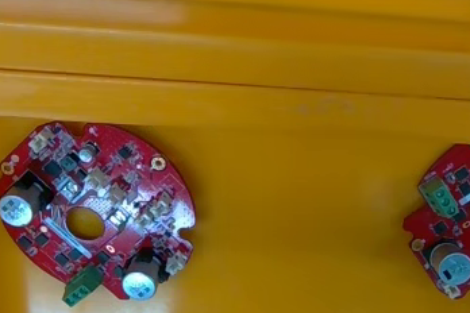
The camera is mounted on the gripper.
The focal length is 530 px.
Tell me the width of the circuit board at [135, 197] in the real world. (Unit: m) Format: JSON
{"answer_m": 0.089}
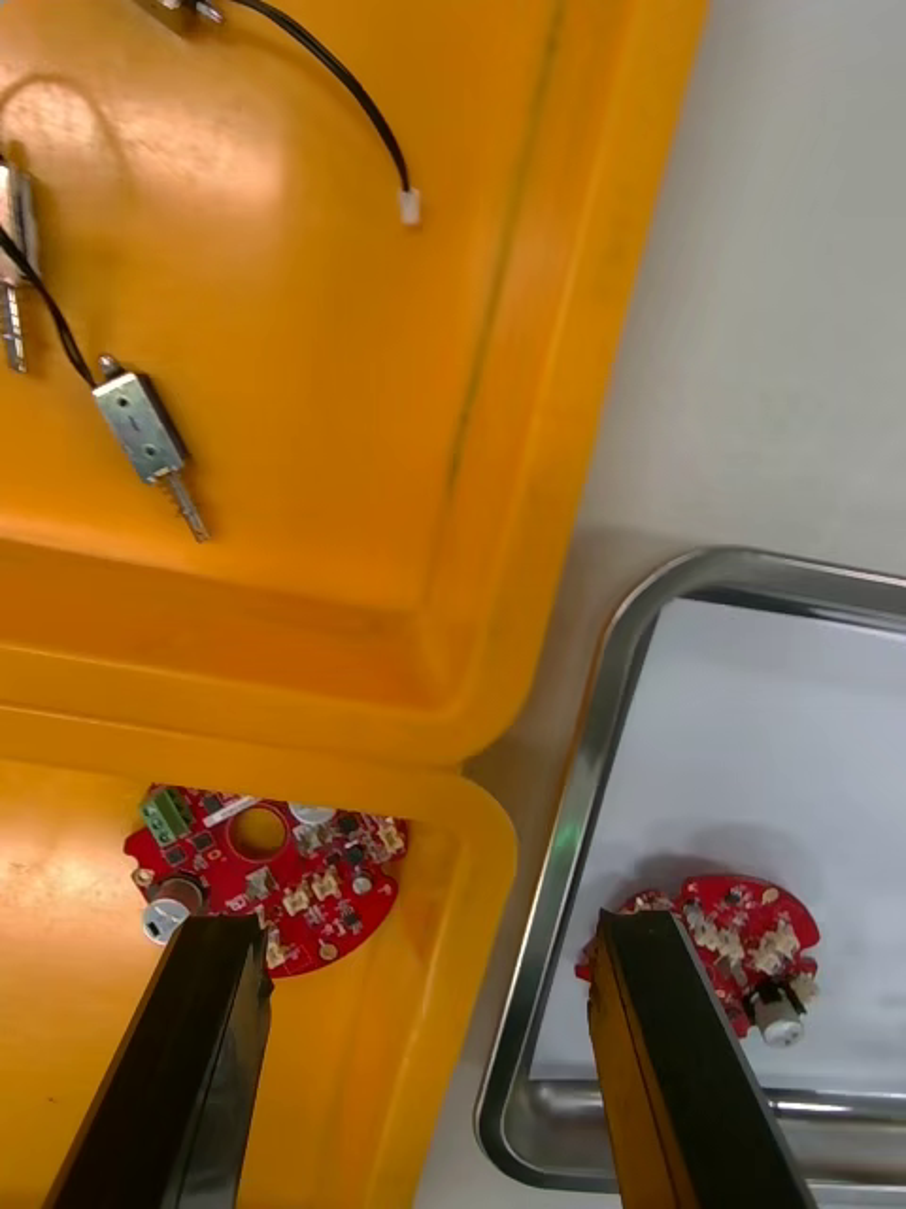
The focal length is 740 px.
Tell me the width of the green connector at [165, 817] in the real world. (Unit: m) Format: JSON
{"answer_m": 0.013}
